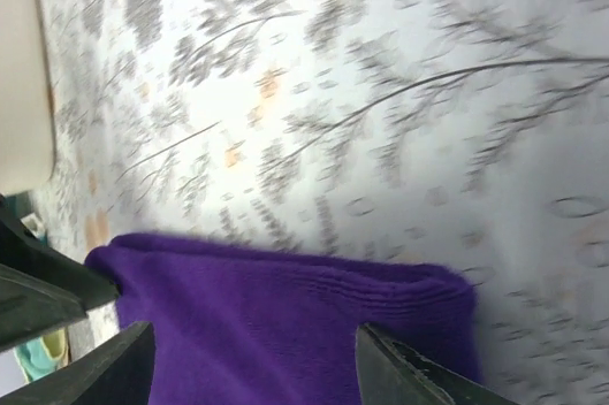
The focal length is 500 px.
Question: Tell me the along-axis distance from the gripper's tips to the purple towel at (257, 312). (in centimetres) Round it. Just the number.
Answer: 4

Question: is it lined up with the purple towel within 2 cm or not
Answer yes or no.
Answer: no

